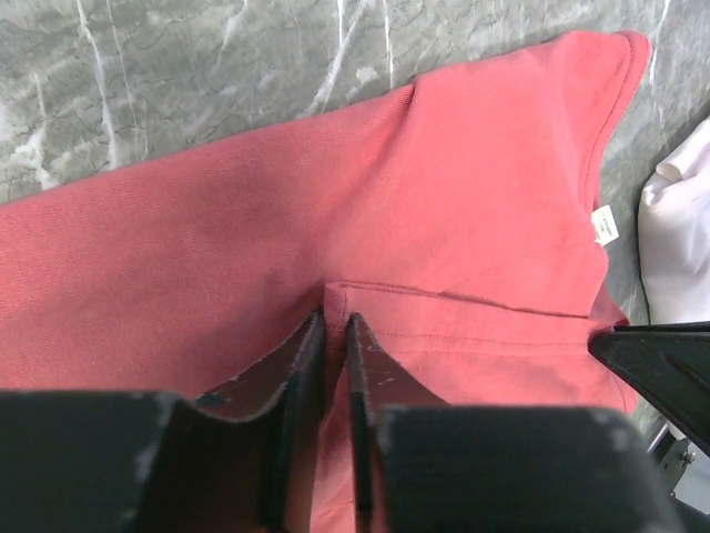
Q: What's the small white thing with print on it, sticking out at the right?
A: It looks like a fabric label or tag.
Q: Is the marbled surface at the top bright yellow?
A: No, it's grey with white veins.
Q: i need the depth for the cloth seen at column 445, row 200
A rough figure will do.
A: 7 in
Q: How far are the spot at column 482, row 273 and the spot at column 443, row 374 from each other? A rough figure will do.
A: 2 in
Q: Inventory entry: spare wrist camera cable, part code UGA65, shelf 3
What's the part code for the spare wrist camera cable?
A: UGA65
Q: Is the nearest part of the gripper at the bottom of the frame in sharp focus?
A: No, the dark jaws along the bottom edge are blurry.
